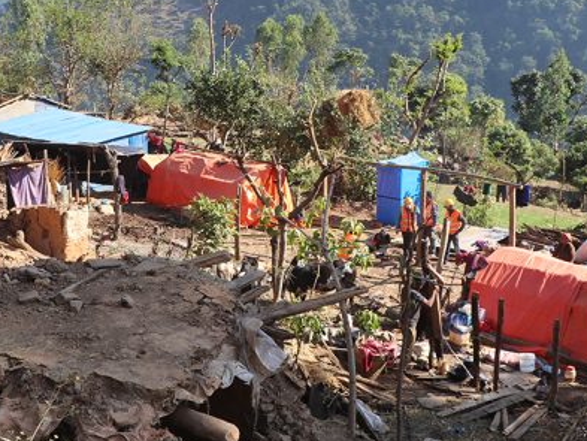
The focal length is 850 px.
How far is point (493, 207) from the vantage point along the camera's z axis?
84.5 feet

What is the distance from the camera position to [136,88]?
46132mm

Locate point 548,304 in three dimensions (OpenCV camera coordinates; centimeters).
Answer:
(320, 105, 1055)

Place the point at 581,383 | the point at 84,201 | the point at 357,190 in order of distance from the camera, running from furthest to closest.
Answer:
the point at 357,190 > the point at 84,201 > the point at 581,383

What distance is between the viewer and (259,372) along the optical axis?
19.6 ft

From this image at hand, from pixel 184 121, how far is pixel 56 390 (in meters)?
27.7

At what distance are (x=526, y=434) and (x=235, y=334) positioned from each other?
2.88 metres

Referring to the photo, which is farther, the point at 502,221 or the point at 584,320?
the point at 502,221

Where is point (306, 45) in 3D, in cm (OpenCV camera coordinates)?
(88, -1133, 5479)

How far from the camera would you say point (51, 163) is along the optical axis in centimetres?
1740

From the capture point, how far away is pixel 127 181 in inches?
816

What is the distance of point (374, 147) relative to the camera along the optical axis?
23199 millimetres

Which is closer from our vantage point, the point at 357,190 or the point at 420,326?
the point at 420,326

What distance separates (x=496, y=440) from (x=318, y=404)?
5.30ft

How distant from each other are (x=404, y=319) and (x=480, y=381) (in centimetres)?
232

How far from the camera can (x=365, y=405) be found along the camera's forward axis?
25.8ft

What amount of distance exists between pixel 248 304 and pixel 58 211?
21.7 feet

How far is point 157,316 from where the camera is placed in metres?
6.13

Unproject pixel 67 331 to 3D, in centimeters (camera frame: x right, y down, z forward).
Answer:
(-153, 75, 583)

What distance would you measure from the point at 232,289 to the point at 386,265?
867 centimetres

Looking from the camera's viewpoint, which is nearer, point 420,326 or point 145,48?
point 420,326

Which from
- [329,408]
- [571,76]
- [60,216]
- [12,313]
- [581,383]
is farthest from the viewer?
[571,76]

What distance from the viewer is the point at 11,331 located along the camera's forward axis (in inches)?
229
